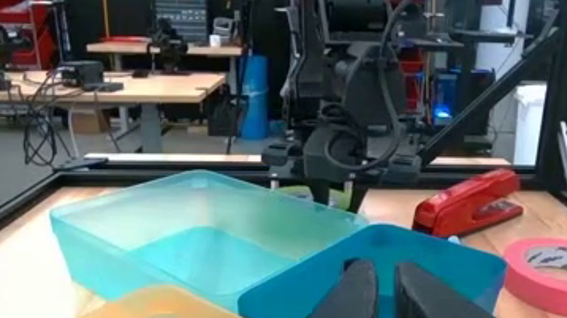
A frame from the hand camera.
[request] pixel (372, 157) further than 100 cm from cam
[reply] nope
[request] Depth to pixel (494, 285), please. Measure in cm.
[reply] 34.7 cm
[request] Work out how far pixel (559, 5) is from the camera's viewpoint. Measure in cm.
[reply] 69.2 cm
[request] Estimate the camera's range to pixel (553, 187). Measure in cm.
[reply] 73.2 cm
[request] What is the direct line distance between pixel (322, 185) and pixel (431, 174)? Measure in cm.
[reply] 26.5 cm
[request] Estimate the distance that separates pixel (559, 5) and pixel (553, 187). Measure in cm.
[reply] 26.2 cm
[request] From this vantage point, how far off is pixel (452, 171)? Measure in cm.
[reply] 78.6 cm
